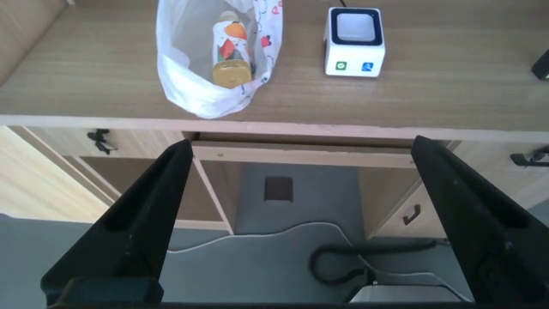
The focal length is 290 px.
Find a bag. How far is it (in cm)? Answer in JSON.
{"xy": [185, 77], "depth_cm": 38.7}
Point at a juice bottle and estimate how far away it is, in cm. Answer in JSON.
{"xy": [232, 51], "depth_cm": 45.3}
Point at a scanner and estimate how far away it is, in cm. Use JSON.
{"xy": [353, 42], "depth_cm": 47.3}
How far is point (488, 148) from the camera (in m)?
0.508
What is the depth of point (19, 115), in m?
0.475
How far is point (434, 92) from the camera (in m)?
0.491
